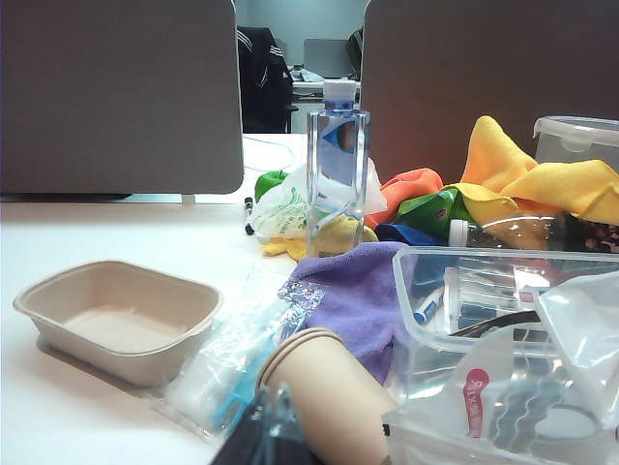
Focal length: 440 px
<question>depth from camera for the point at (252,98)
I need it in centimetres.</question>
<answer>295.8 cm</answer>
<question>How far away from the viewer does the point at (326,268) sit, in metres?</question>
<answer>0.429 m</answer>
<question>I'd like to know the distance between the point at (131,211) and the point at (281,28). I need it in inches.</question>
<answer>139.3 in</answer>
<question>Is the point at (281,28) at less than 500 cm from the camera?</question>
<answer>Yep</answer>
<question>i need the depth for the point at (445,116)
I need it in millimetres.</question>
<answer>724 mm</answer>
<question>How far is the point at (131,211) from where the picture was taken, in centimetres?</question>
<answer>74.1 cm</answer>
